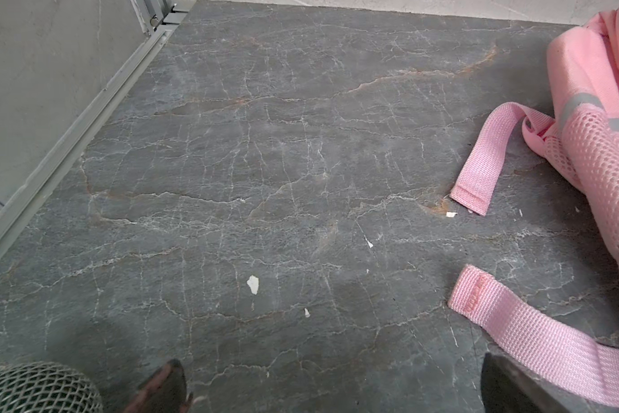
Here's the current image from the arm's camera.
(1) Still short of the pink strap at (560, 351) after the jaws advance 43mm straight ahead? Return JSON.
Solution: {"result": false}
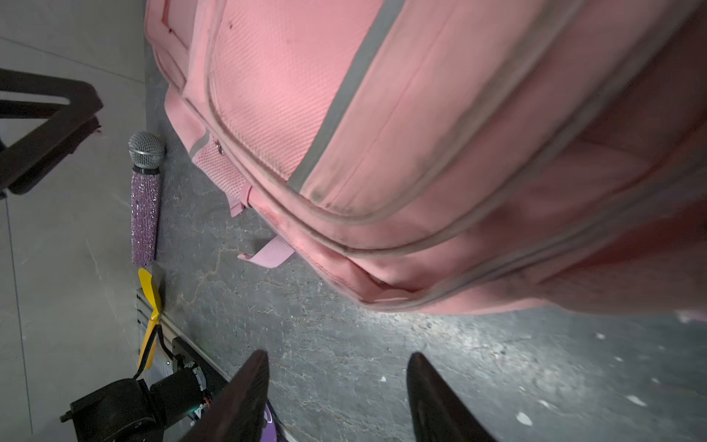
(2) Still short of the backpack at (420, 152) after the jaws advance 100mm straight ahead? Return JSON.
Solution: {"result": false}
